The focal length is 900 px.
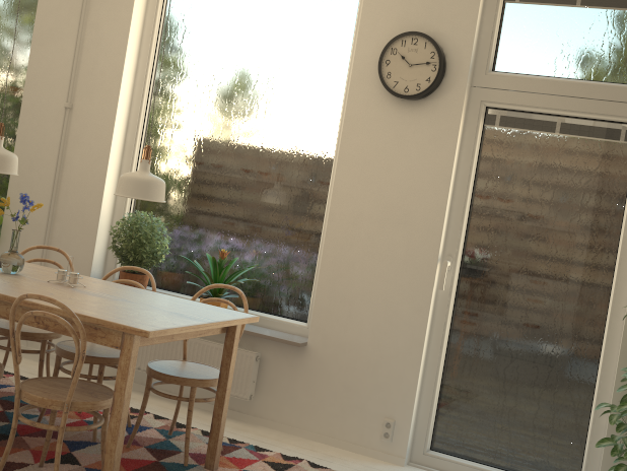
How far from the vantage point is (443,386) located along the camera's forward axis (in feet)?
16.1

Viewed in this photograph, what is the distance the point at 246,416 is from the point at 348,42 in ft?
7.40

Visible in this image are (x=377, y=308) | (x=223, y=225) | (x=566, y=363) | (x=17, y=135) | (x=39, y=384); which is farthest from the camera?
(x=17, y=135)

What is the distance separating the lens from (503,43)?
15.7 feet

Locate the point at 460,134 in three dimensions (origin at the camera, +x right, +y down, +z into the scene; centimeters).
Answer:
(79, -54, 479)

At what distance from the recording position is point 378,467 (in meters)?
4.78

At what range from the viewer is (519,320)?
473cm

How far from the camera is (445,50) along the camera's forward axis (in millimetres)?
4803

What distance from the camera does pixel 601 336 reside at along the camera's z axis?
15.0ft

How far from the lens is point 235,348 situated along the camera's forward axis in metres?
4.26

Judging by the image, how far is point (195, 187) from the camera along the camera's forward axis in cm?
563

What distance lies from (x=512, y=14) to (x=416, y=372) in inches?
78.2

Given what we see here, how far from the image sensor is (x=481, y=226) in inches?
190

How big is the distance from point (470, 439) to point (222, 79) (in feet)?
8.51

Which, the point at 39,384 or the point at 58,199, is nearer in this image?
the point at 39,384

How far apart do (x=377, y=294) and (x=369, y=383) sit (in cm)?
48

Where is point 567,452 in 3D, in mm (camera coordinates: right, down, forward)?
(1300, 1106, 4625)

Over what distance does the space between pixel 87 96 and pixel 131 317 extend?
2.53 metres

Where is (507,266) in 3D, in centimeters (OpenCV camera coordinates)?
(103, 16, 476)

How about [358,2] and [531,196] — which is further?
[358,2]

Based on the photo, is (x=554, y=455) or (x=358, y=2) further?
(x=358, y=2)

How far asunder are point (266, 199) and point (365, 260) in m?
0.82

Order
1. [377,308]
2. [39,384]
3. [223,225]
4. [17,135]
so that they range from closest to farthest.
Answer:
[39,384], [377,308], [223,225], [17,135]
